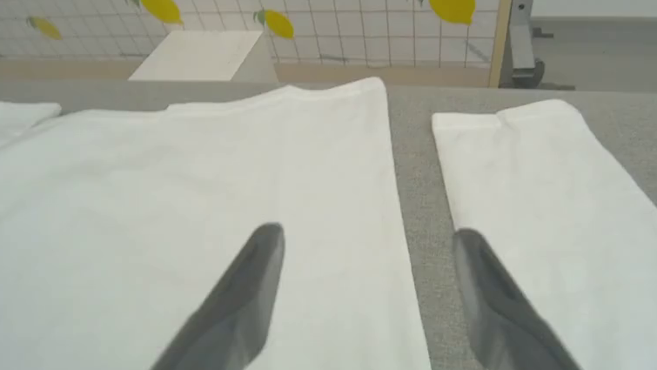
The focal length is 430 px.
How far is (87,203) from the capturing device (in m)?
0.30

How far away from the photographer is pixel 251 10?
0.86m

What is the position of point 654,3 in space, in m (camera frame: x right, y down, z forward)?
(0.650, -0.362, 0.814)

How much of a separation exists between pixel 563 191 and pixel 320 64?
2.416 ft

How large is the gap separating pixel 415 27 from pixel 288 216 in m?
0.65

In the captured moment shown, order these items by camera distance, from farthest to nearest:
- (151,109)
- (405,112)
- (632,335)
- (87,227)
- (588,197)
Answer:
(151,109)
(405,112)
(87,227)
(588,197)
(632,335)

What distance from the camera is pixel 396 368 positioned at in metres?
0.19

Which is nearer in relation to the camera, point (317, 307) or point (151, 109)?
point (317, 307)

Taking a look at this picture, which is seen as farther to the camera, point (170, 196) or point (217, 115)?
point (217, 115)

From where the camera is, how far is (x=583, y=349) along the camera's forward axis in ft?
0.59

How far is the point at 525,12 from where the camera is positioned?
2.885ft

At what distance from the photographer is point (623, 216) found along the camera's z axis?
0.23 metres

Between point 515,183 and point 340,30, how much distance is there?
0.67 metres

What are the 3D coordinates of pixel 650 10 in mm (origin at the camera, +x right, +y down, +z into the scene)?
(649, -352, 825)

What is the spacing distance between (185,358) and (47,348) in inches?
8.10

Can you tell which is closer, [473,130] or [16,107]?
[473,130]

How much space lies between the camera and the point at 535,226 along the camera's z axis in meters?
0.23

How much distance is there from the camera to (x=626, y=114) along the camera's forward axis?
287 mm

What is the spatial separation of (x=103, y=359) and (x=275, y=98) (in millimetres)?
222

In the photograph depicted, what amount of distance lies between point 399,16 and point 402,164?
59.7 centimetres

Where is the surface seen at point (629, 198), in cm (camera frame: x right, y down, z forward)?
(17.2, 0.7, 23.4)

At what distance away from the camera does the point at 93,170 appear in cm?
32.0

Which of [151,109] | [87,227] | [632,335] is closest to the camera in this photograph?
[632,335]
